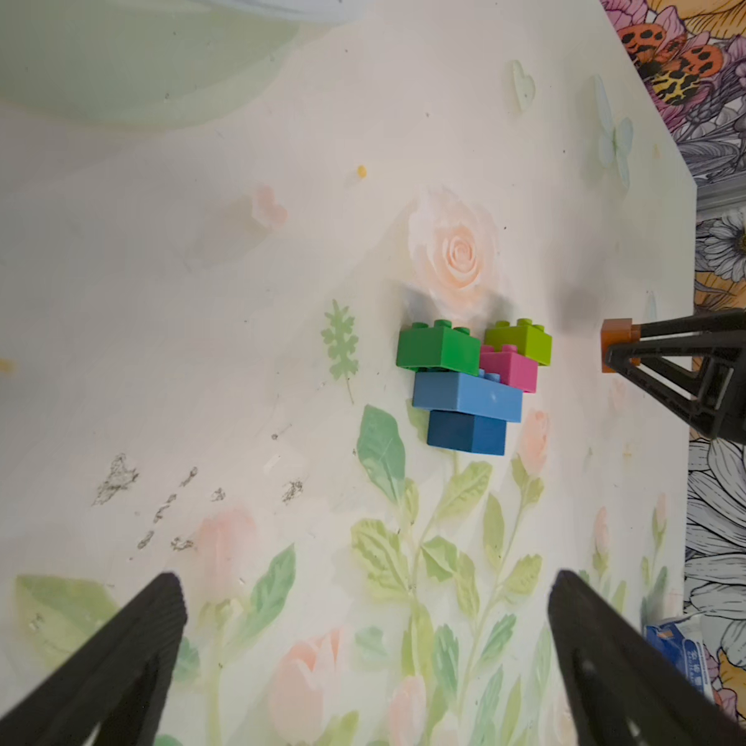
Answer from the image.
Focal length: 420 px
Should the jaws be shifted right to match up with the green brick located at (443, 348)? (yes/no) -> Yes.
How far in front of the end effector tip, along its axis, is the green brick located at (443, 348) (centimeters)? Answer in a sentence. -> The approach-axis offset between the TCP and the green brick located at (443, 348) is 13.2cm.
